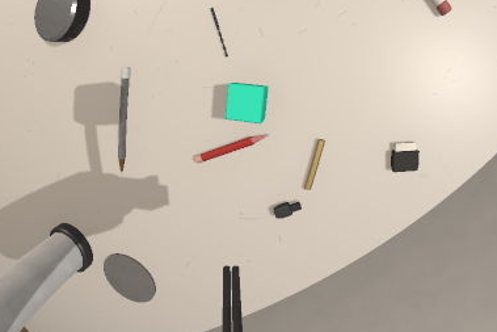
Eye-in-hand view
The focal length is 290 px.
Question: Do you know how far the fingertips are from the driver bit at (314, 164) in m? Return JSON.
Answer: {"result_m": 0.182}

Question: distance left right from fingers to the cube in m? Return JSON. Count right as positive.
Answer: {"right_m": 0.016}

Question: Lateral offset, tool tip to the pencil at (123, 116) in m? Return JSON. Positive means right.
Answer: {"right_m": -0.125}

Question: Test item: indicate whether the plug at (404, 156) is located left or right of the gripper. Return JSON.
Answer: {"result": "right"}

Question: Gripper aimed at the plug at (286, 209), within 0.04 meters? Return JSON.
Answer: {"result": false}

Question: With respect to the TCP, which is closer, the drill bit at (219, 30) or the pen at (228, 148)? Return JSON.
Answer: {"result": "pen"}

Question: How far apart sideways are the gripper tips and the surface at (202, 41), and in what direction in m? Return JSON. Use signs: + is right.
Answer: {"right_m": -0.027}

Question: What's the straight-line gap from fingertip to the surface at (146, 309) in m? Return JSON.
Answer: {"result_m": 0.381}

